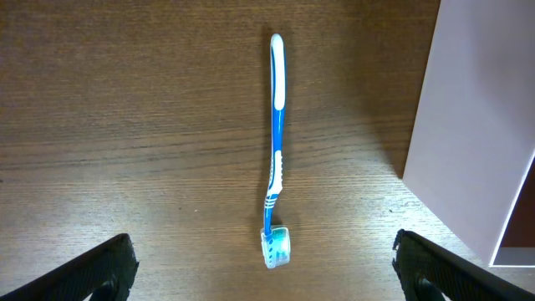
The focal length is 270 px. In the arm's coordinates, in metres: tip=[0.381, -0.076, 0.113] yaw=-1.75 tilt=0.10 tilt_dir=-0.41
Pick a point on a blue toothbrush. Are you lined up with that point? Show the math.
Blue toothbrush: at (273, 234)
Spot straight below the gripper: (263, 139)
Gap right in the picture ≈ 0.009 m
Gap up in the picture ≈ -0.084 m
Picture right, in the arm's axes = (cos(yaw), sin(yaw)) = (cos(-1.75), sin(-1.75)) = (-0.178, -0.984)
Picture up, in the arm's axes = (-sin(yaw), cos(yaw)) = (0.984, -0.178)
Move = gap right × picture right + gap up × picture up = 0.009 × (-0.178, -0.984) + (-0.084) × (0.984, -0.178) = (-0.084, 0.006) m
Goal = tip + move = (0.381, -0.076) + (-0.084, 0.006) = (0.297, -0.070) m
Length of the move = √((-0.084)² + 0.006²) = 0.084 m
Lined up (within 0.02 m)? 0.084 ≥ 0.02, so no
